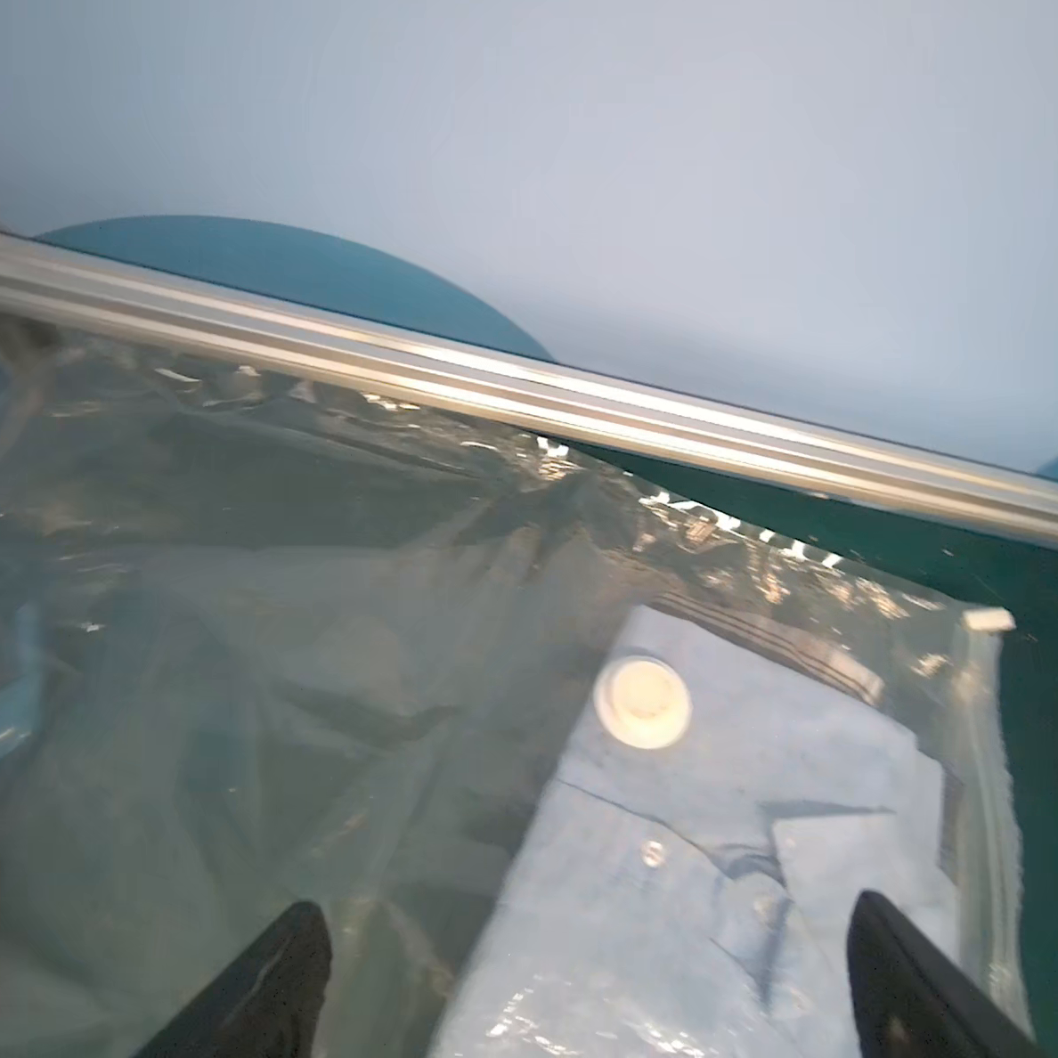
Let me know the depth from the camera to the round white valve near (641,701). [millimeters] Close to 326 mm.
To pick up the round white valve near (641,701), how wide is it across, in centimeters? Approximately 5.5 cm.
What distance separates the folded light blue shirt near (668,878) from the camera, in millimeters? It's 286 mm away.
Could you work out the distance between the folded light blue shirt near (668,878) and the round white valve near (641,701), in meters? Just about 0.080 m.
